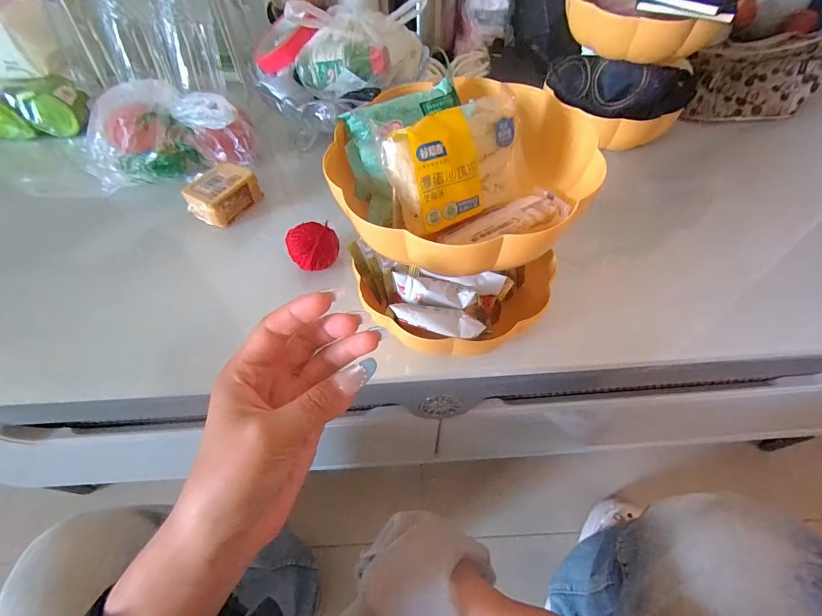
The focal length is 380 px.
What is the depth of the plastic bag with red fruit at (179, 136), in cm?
47.2
